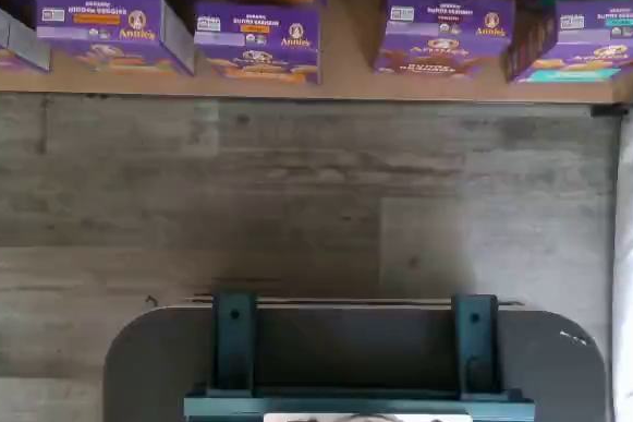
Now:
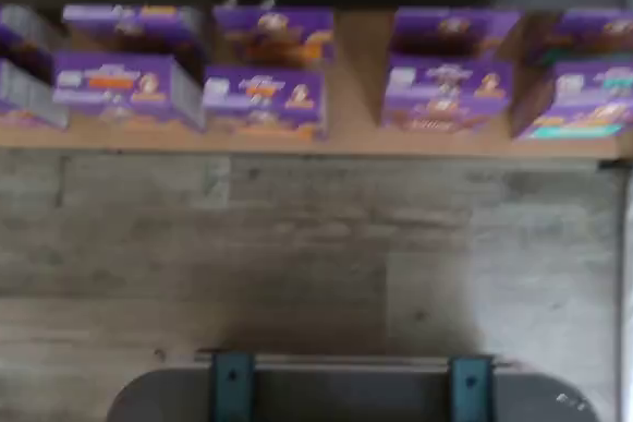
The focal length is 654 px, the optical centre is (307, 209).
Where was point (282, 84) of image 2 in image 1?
[276, 23]
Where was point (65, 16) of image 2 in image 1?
out of view
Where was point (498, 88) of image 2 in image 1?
[497, 29]
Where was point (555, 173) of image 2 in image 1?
[550, 118]
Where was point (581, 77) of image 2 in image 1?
[582, 19]
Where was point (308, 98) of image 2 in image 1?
[304, 38]
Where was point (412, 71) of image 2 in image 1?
[410, 10]
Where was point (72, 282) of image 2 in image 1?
[59, 231]
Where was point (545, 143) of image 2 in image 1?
[542, 86]
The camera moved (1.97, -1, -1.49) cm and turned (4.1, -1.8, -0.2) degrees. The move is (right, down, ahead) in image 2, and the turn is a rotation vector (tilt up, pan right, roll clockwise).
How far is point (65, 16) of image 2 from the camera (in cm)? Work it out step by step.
In image 1: out of view, so can't triangulate
Depth ≈ 78.6 cm
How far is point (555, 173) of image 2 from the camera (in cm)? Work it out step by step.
In image 1: (550, 118)
Lens distortion: small
Corrected for the turn = (550, 118) rotated by (-4.1, 1.8, 0.2) degrees = (572, 165)
Shift in x = 572 - 555 = 17 px
Pixels from centre = 572 - 307 = 265 px
Depth = (focal length × move right - pixels from centre × move ahead) / shift = (654 × 1.97 - 265 × (-1.49)) / 17 = (1288.38 - (-394.85)) / 17 = 1683.23 / 17 = 99.0 cm
